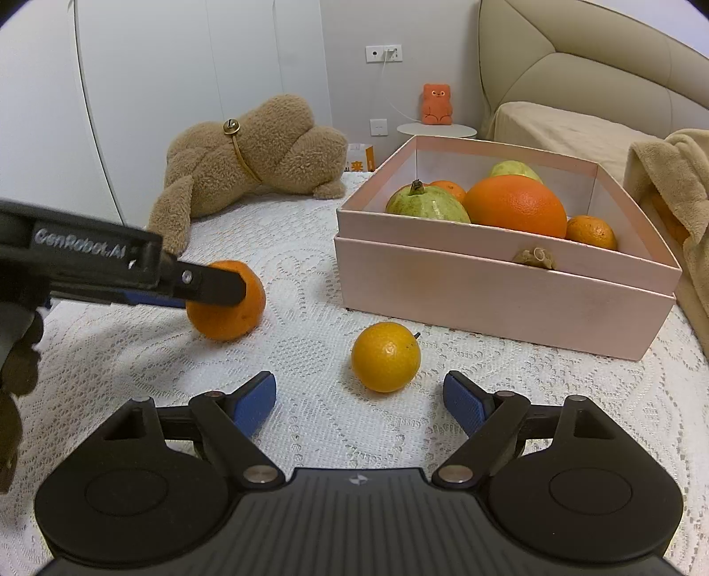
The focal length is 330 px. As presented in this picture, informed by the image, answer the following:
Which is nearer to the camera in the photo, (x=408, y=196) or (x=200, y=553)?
(x=200, y=553)

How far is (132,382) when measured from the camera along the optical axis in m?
0.169

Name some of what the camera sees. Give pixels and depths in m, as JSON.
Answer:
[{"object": "smaller orange", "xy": [386, 357], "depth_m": 0.143}, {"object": "pink box", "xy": [488, 288], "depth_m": 0.160}]

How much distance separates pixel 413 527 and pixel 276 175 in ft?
1.143

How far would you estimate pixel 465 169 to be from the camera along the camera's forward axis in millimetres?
301

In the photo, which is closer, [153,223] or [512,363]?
[512,363]

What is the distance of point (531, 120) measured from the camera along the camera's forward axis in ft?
2.444

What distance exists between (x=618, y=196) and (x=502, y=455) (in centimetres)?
25.2

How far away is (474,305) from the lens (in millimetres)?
170

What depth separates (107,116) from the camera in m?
0.414

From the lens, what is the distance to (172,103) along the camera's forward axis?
566 millimetres

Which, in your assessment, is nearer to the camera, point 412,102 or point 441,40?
point 441,40

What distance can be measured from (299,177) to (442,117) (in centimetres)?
126.7

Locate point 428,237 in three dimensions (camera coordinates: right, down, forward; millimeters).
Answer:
(34, -30, 158)

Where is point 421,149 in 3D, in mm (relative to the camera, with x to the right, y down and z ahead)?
(63, -150, 305)

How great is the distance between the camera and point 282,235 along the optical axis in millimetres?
294

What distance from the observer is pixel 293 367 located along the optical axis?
175 mm

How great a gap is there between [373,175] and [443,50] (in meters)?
1.436
